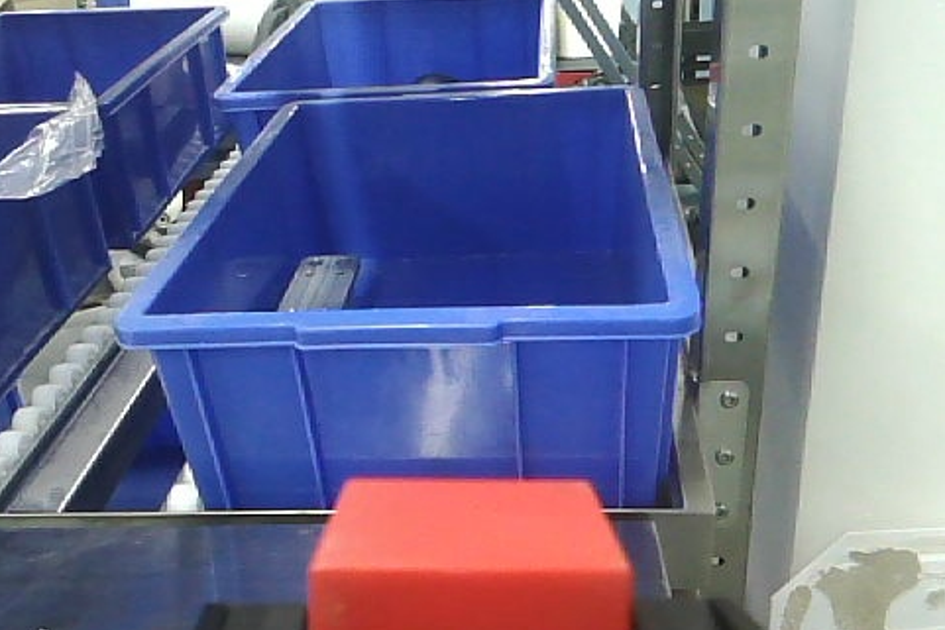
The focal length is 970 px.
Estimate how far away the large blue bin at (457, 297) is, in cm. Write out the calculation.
True size ≈ 34.3 cm
Edge pixels: (134, 300), (698, 296)
Size in pixels = √((698 - 134)² + (300 - 296)²) = 564 px
Distance from the camera = focal length × true size / size in pixels = 970 × 34.3 / 564 = 59.0 cm
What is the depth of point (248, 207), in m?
0.791
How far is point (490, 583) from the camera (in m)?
0.094
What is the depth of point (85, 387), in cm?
86.3
